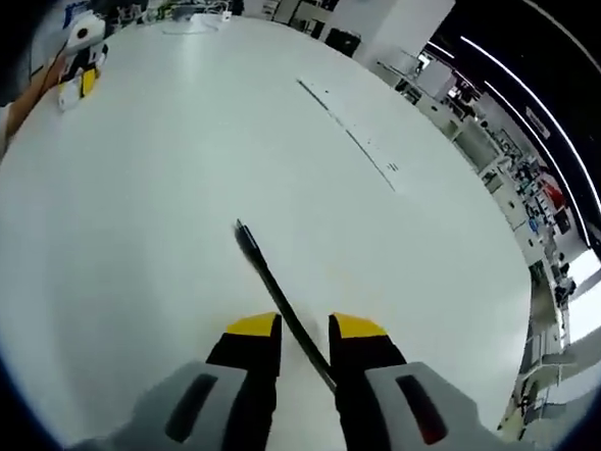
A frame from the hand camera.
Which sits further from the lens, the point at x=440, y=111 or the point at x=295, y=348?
the point at x=440, y=111

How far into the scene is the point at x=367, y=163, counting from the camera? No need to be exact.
26 cm

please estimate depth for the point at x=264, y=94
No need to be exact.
27 cm

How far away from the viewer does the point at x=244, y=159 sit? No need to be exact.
19 cm

